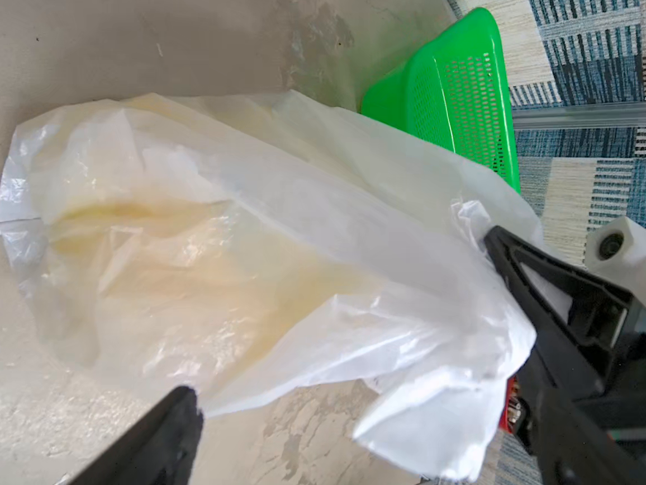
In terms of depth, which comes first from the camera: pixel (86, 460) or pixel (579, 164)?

pixel (86, 460)

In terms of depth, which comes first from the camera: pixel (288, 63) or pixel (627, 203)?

pixel (288, 63)

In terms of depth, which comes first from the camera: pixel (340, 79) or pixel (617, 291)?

pixel (617, 291)

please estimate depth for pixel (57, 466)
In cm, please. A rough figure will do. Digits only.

31

